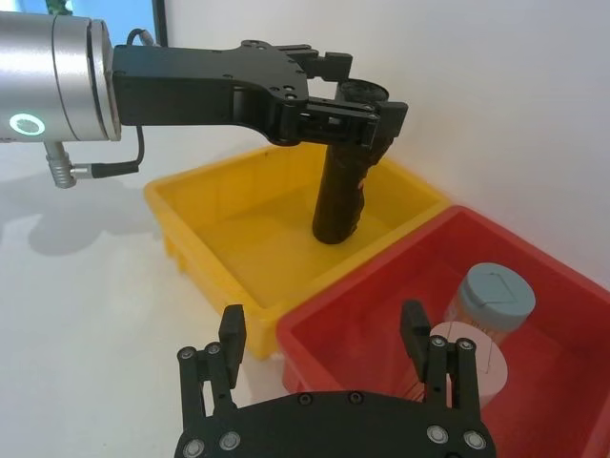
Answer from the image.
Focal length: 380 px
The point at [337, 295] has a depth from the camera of 264 mm.
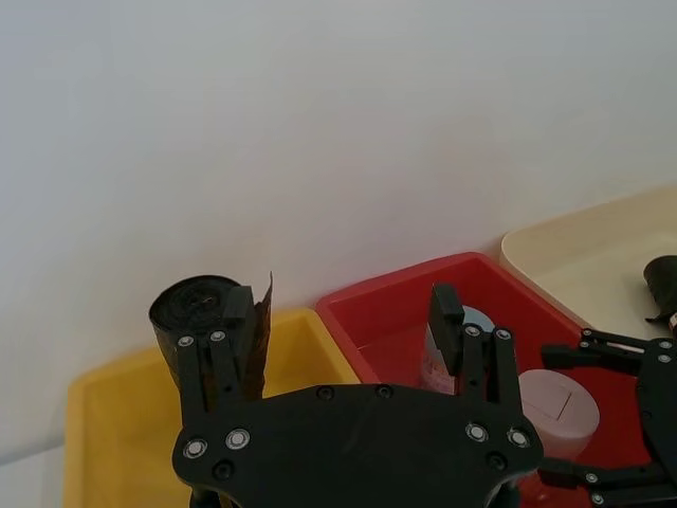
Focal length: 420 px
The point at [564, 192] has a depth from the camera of 470 mm.
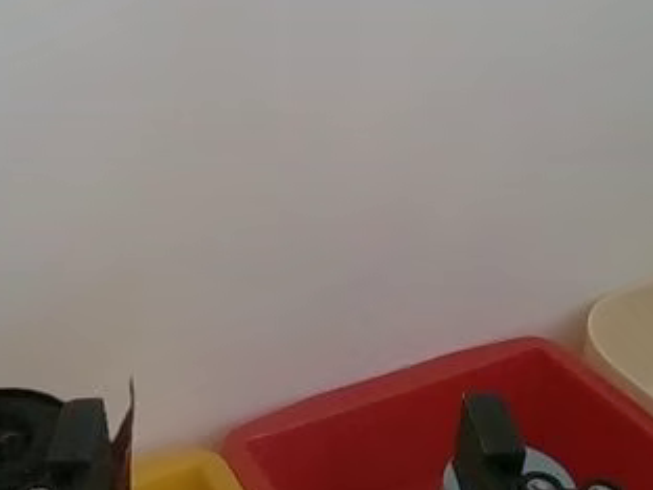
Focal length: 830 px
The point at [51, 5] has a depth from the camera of 256 mm.
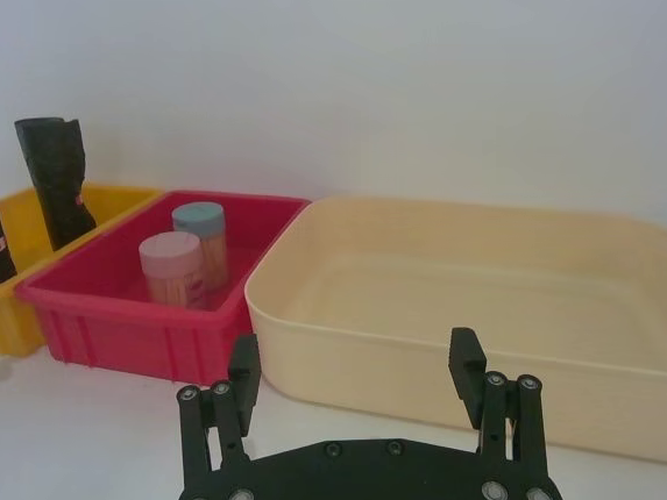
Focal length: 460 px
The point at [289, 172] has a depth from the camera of 538 mm.
